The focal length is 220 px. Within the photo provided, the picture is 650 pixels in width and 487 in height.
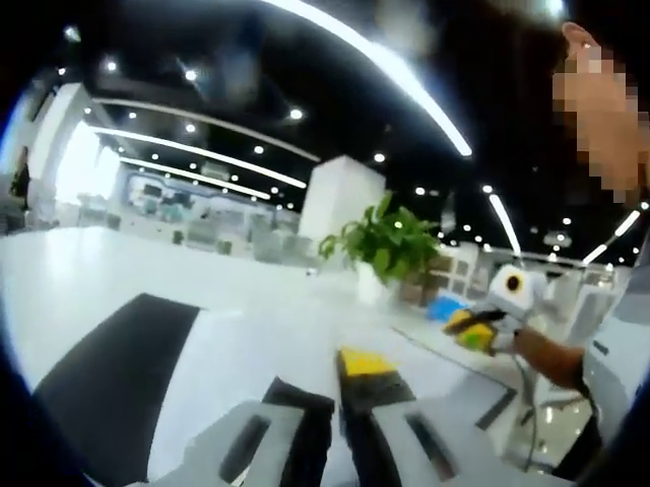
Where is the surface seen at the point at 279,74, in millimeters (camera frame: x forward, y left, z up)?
(1820, 638, 2000)

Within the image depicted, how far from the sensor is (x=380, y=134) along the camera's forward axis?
2.62 m

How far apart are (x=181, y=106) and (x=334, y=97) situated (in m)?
2.55

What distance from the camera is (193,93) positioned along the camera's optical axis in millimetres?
1989

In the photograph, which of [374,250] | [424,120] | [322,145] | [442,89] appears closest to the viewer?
[374,250]

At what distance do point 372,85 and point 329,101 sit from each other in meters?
0.62

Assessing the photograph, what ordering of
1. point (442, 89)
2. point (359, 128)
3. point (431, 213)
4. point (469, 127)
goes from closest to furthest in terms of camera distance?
point (442, 89) < point (469, 127) < point (359, 128) < point (431, 213)

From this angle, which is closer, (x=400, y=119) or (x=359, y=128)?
(x=400, y=119)

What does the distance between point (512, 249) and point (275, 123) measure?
17.905 ft

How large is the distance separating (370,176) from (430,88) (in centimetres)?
184.9

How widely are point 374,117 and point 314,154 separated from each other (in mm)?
1428

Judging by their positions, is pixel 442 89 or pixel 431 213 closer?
pixel 442 89

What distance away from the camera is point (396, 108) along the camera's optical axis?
2065 millimetres

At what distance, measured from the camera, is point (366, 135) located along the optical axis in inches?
107.38

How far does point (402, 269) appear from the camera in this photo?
17.36 inches

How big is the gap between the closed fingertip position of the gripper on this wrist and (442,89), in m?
2.38

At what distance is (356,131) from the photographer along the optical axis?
268.3cm

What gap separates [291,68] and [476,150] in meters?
2.50

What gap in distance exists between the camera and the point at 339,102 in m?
2.21

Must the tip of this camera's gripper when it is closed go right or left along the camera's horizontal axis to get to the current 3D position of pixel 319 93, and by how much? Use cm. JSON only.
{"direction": "left", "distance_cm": 18.0}

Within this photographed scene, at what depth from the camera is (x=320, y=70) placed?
1.73 metres

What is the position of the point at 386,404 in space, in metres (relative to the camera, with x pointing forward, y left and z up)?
(0.062, -0.020, -0.061)

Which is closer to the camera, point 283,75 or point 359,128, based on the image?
point 283,75

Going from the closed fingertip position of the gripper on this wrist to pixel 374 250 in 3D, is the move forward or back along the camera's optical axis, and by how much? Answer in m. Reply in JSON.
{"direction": "forward", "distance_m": 0.357}

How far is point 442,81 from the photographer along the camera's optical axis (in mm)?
1391

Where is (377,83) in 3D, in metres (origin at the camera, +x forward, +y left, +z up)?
(1.779, -0.469, 1.761)

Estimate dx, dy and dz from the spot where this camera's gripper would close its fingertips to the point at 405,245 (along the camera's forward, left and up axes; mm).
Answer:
(310, -155, 51)
